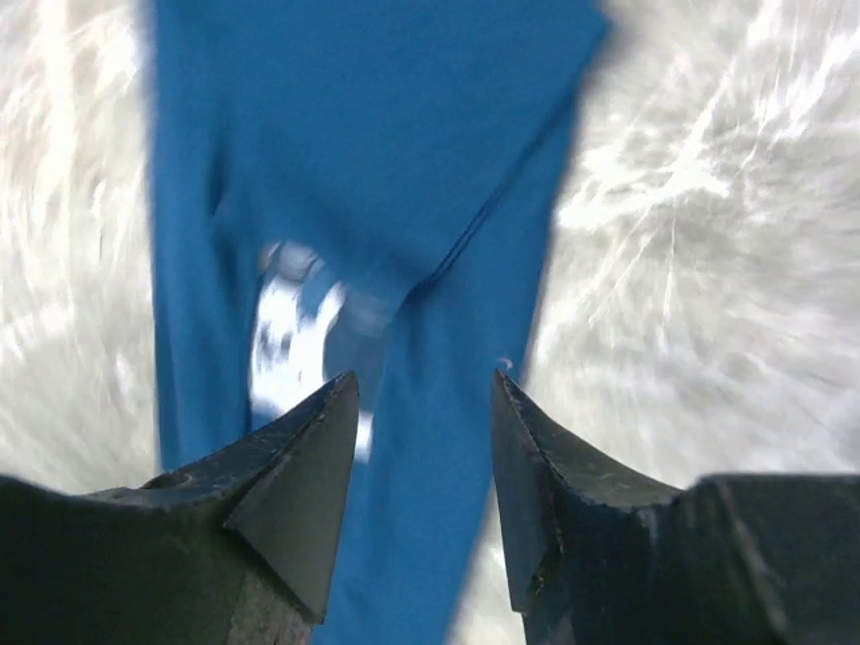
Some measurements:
1. To get my fingers lined up with the blue cloth at pixel 386,135, which way and how far do I move sideways?
Left by 21 mm.
2. Project the fingertip-to-blue cloth at pixel 386,135 vector onto the approach axis: how long is it?
~142 mm.
